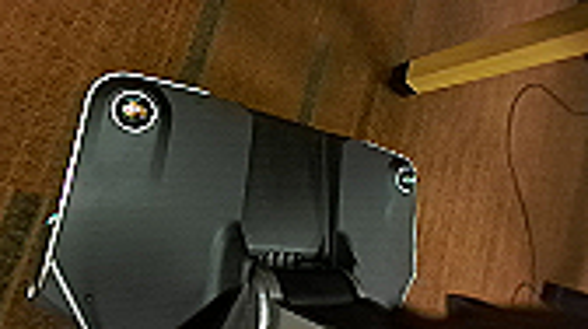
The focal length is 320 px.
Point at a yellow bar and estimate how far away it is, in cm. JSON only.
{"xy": [547, 40], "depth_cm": 72.0}
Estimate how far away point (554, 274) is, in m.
1.798
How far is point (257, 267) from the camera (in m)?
0.426
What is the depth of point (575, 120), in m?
1.942
